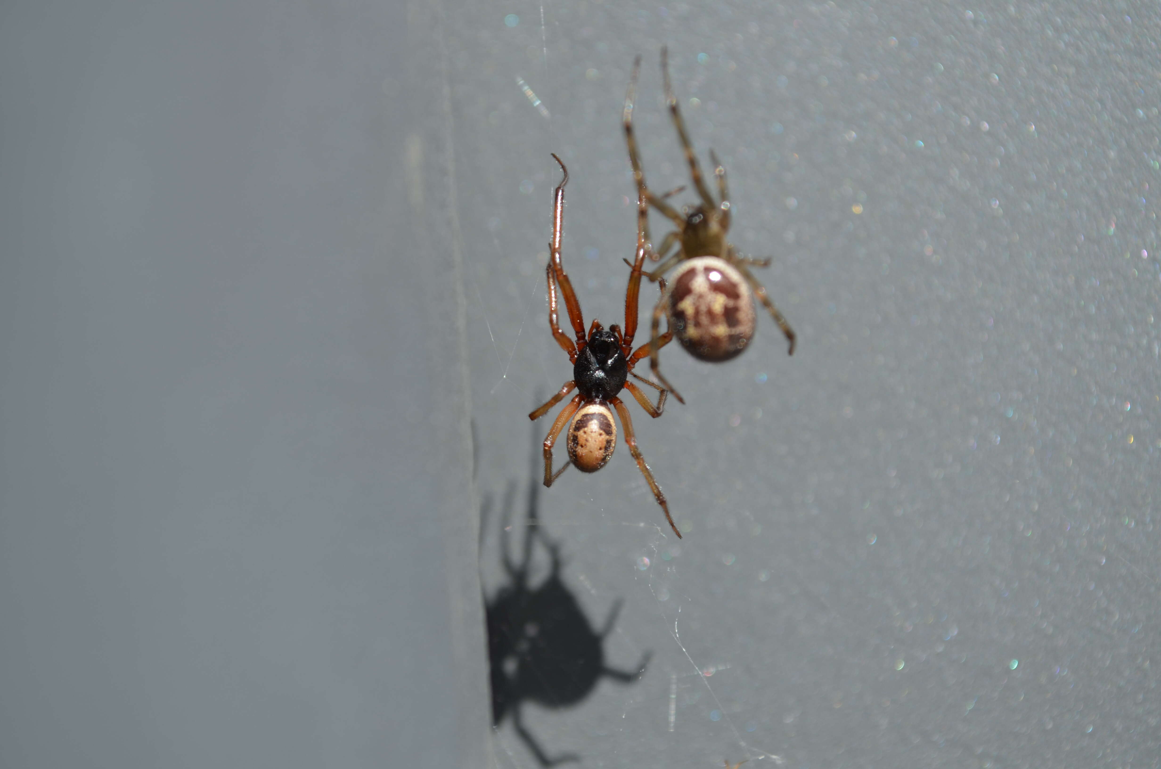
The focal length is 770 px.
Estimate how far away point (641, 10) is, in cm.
5.0
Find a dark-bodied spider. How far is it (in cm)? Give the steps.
Location: (598, 367)
Edge pixels: (556, 158), (678, 534)
Apparent size = √((678 - 556)² + (534 - 158)²) = 395 px
Actual size ≈ 2.3 cm
Distance from the camera = focal length · actual size / apparent size = 770 · 2.3 / 395 = 4.5 cm
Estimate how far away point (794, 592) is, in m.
0.052
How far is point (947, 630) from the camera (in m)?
0.050
